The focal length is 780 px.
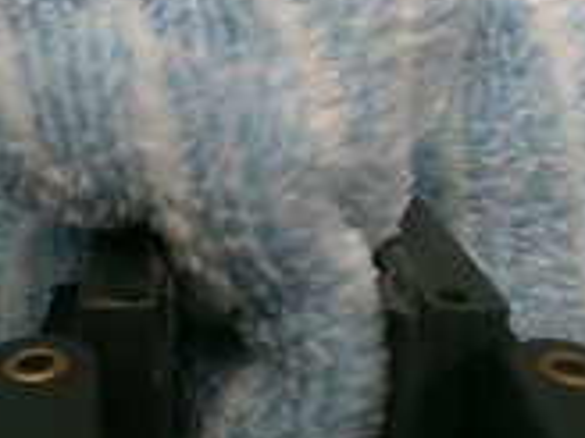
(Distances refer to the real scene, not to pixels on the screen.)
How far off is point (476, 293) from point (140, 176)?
37mm

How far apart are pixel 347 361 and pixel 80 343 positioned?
0.093 feet

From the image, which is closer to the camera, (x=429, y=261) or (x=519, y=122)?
(x=429, y=261)

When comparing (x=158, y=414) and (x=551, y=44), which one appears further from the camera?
(x=551, y=44)

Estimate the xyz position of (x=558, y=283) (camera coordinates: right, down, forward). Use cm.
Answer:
(3.6, 0.9, 11.3)

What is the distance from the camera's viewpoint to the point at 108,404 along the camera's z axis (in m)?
0.074

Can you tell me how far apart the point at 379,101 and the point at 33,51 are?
39mm

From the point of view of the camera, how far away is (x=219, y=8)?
0.278 feet

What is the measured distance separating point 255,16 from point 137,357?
0.127 ft

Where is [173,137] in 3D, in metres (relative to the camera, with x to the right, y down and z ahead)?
(-0.013, -0.009, 0.082)

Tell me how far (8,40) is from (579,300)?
0.083 meters

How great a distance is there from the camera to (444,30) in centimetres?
9.1

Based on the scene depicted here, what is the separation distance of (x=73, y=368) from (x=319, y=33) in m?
0.044

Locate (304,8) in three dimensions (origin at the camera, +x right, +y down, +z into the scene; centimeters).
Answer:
(0.1, -2.3, 8.5)

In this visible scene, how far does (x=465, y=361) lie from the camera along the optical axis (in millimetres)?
78

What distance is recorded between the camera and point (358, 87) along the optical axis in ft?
0.279

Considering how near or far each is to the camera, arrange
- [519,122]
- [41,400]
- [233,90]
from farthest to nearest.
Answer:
[519,122] → [233,90] → [41,400]

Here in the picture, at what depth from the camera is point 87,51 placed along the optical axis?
0.273ft

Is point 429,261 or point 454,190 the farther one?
point 454,190

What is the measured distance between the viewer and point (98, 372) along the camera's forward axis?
0.067 m

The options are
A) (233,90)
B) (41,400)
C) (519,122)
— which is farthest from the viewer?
(519,122)

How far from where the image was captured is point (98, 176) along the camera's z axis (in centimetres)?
8.4

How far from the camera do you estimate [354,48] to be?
85 millimetres
